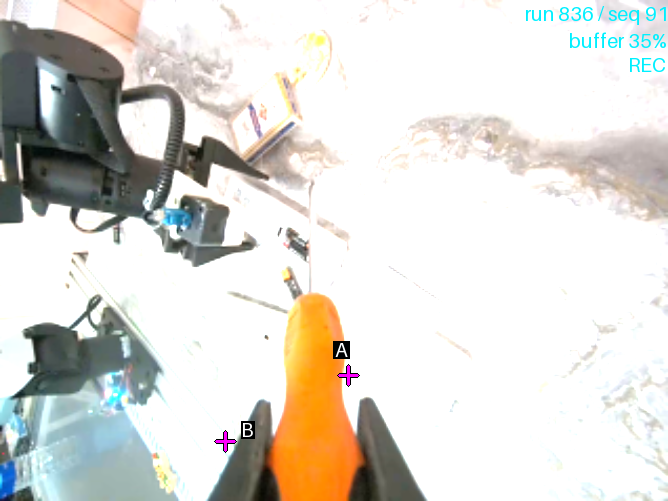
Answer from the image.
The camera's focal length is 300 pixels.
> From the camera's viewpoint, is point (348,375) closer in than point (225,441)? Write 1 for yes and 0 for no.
1
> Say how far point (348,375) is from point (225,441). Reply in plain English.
Approximately 20.5 cm.
